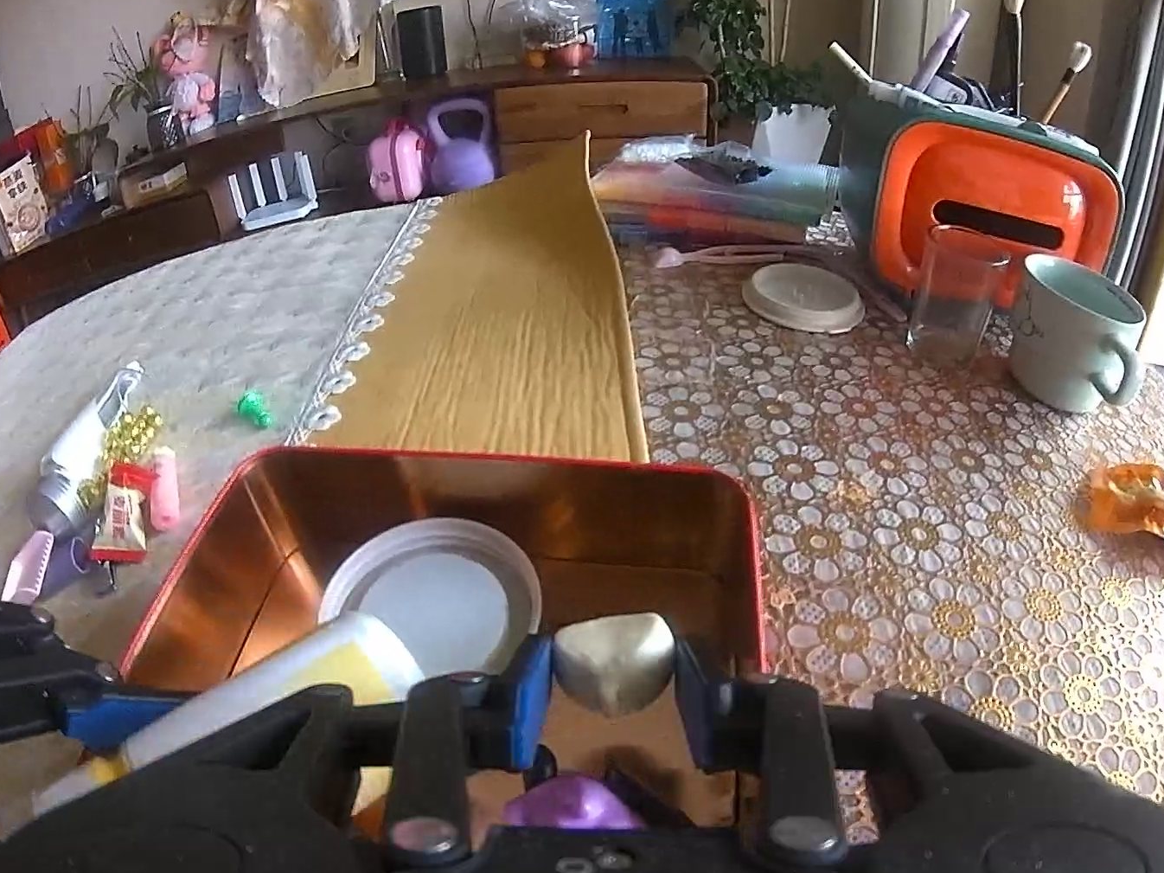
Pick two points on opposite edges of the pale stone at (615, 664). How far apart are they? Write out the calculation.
Actual size ≈ 2.1 cm
Opposite edges: (611, 616), (621, 715)
Size in pixels = √((621 - 611)² + (715 - 616)²) = 100 px
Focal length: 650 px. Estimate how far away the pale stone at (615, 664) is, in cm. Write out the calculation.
Distance = focal length × actual size / size in pixels = 650 × 2.1 / 100 = 13.7 cm
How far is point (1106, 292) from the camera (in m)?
0.314
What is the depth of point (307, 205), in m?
1.544
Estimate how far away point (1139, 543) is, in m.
0.255
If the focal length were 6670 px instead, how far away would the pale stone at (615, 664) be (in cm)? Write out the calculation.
Distance = focal length × actual size / size in pixels = 6670 × 2.1 / 100 = 140.1 cm
